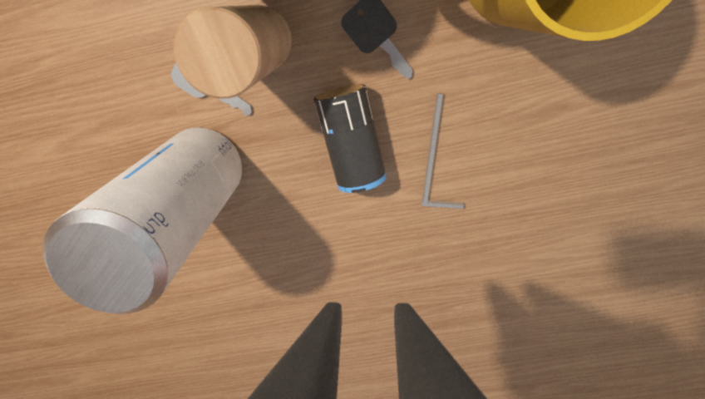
What is the depth value of the can at (142,224)? Reply in plain English. I'd say 18.4cm.
So how far away from us is the battery at (351,138) in this picture? Reply in plain English. Depth: 26.4cm.
Estimate how far the battery at (351,138) lies from the cylinder at (230,47) in the physical scene. Reply in plain English. Somewhere around 9.4cm.
How far does the camera sit from the hex key at (431,160)? Reply in plain English. Somewhere near 29.8cm.
distance from the can at (142,224) to the hex key at (431,160)? Reply in plain English. 18.5cm or so.
